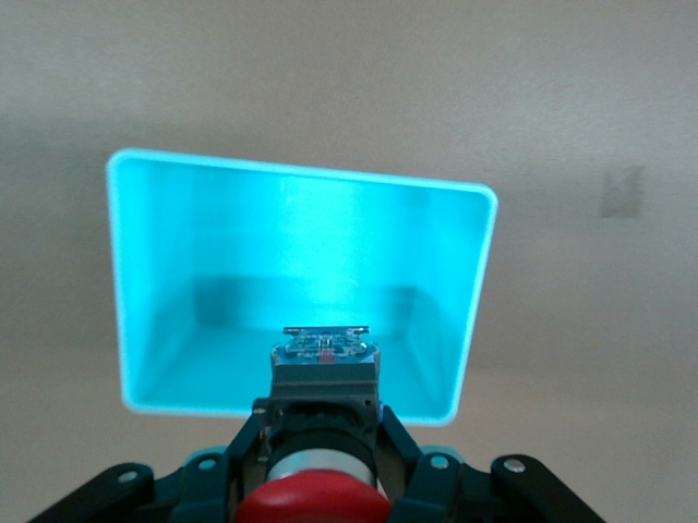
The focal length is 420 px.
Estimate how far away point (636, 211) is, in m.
0.240
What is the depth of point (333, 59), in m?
0.206
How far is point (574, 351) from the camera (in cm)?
26.5
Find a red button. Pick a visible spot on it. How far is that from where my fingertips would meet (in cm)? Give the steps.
Where the fingertips would meet: pixel (325, 425), depth ≈ 16.4 cm
Red button: pixel (315, 503), depth ≈ 9.1 cm
Forward = object depth − fingertip depth = 9.1 − 16.4 = -7.3 cm
Right of the fingertips ≈ 0.2 cm
Down from the fingertips ≈ -1.1 cm
Distance = √(forward² + right² + down²) = √((-7.3)² + 0.2² + (-1.1)²) = 7.4 cm
